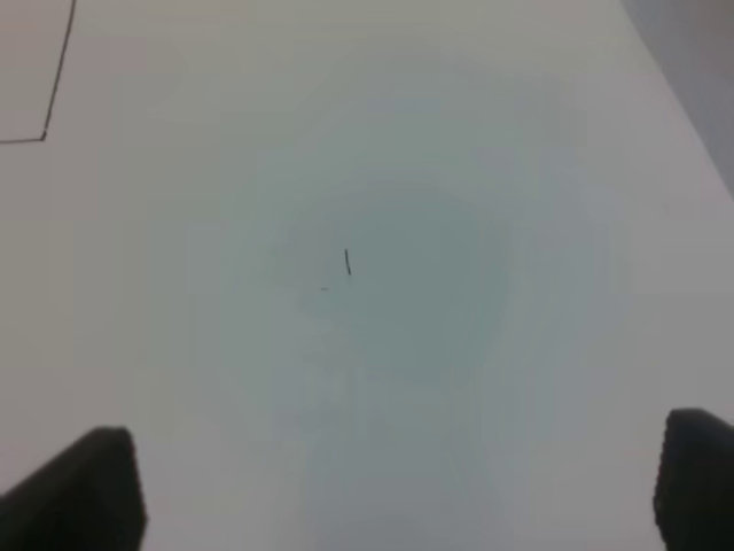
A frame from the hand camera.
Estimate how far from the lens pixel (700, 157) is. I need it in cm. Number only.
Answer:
52.4
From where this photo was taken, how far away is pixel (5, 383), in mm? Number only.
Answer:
377
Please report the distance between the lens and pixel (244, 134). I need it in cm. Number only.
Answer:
50.9
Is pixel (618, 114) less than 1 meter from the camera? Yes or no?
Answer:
Yes
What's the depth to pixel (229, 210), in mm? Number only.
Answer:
463
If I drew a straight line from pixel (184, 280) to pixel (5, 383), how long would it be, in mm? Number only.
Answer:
110
